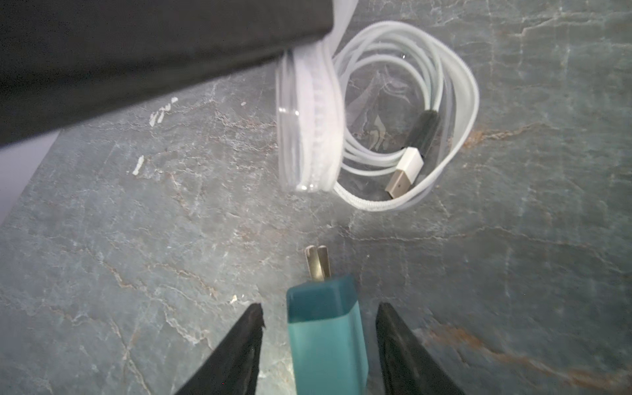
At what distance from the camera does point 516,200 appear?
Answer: 11.5cm
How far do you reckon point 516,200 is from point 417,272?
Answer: 6.2cm
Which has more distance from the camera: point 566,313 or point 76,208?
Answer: Point 76,208
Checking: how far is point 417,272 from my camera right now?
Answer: 12.0cm
